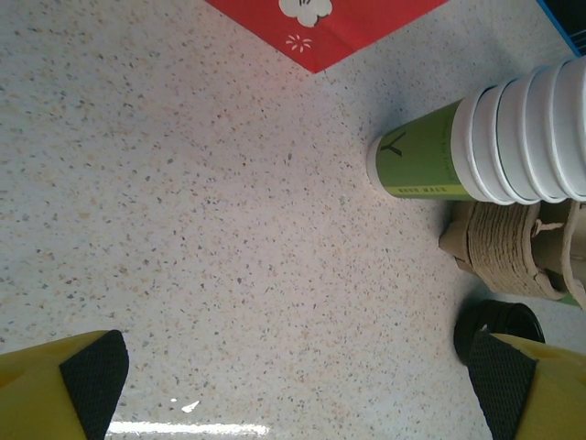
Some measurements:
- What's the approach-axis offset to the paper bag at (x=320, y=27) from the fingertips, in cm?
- 21.3 cm.
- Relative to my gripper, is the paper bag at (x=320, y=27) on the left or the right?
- Right.
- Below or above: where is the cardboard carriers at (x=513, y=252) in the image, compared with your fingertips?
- Above.
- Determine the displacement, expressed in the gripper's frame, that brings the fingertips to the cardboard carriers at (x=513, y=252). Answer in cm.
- Right 18.6 cm; down 9.2 cm; forward 19.6 cm.
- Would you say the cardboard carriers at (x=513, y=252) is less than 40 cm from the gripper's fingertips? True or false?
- True.
